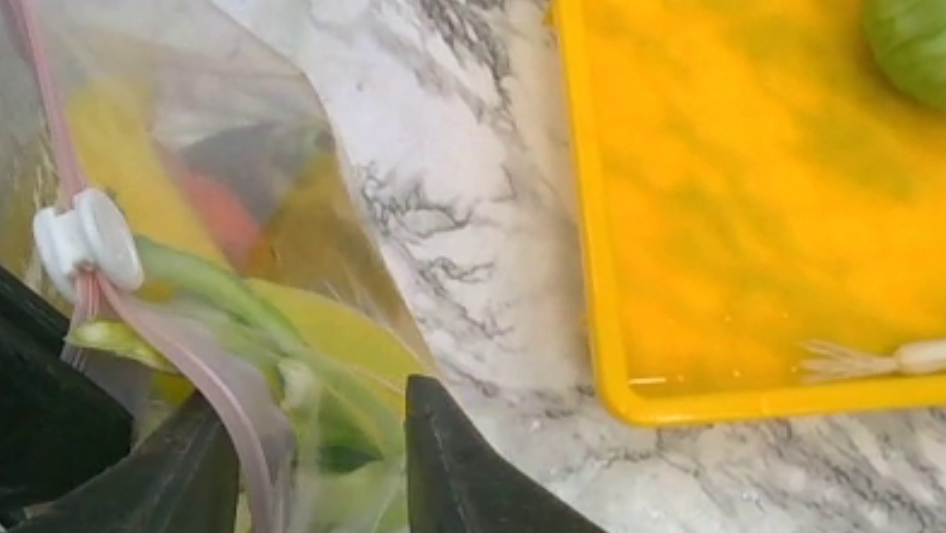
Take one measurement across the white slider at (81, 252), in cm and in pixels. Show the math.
Actual size: about 1.2 cm
Edges: (44, 269), (128, 232)
Size in pixels = sqrt((128 - 44)^2 + (269 - 232)^2) = 92 px
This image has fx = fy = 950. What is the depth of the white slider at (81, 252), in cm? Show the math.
Depth = focal length * actual size / size in pixels = 950 * 1.2 / 92 = 12.4 cm
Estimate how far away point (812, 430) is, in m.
0.44
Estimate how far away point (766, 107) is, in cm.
46.4
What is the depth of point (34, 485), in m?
0.13
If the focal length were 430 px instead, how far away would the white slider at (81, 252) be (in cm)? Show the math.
Depth = focal length * actual size / size in pixels = 430 * 1.2 / 92 = 5.6 cm
